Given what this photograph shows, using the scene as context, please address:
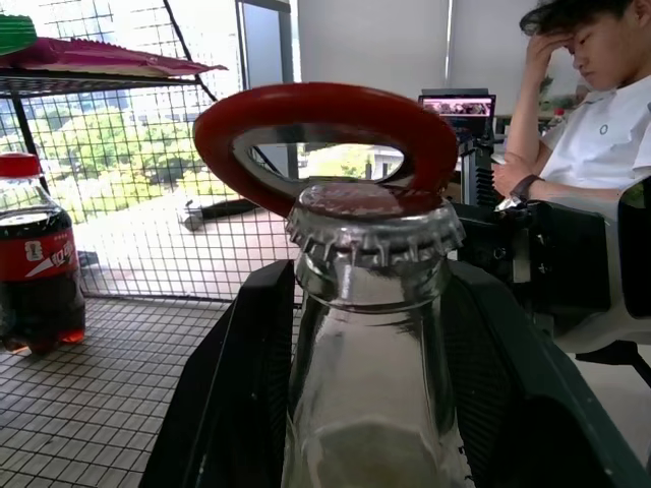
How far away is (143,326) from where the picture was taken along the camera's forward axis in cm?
34.5

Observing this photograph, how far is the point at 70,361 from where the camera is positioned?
0.303m

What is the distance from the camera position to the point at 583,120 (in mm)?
884

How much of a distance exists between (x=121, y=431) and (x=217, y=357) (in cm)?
22.0

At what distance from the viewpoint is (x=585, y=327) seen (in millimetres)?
170

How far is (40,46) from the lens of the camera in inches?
6.24

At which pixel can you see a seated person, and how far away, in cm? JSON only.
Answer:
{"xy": [600, 122], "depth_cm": 85.7}

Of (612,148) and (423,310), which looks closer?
(423,310)

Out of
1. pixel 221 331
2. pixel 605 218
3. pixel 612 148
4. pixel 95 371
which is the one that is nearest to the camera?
pixel 221 331

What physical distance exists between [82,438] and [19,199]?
18.2cm

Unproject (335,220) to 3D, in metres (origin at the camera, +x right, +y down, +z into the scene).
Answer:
(0.001, -0.005, 0.074)

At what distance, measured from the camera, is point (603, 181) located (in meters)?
0.835

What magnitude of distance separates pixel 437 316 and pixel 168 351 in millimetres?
279

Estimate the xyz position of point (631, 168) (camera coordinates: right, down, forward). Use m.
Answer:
(0.614, -0.156, 0.807)

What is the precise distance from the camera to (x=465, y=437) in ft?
0.257

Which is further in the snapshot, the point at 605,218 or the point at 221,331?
the point at 605,218

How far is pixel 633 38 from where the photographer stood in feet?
2.710

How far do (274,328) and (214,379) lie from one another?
0.047 feet
